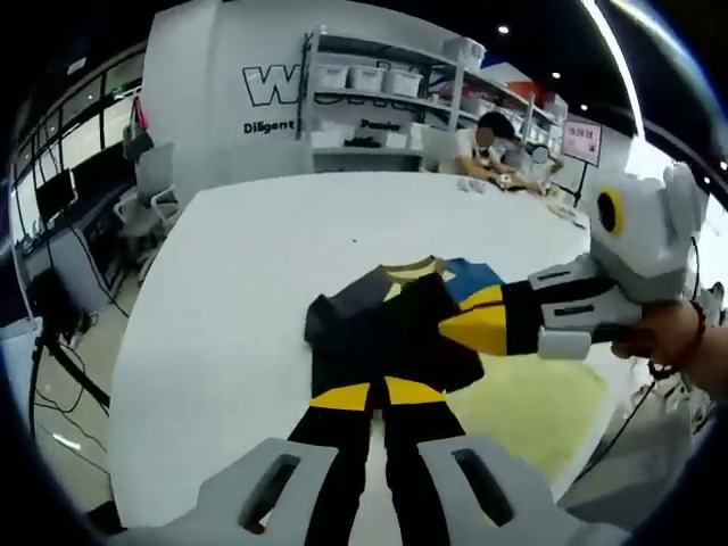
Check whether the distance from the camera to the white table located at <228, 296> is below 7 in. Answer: No.
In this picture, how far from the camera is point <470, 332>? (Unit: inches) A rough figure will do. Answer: 5 in.
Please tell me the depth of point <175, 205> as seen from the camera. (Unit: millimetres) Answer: 1421 mm.
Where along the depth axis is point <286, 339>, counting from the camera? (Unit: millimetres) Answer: 296 mm.
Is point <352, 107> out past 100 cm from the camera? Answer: Yes.
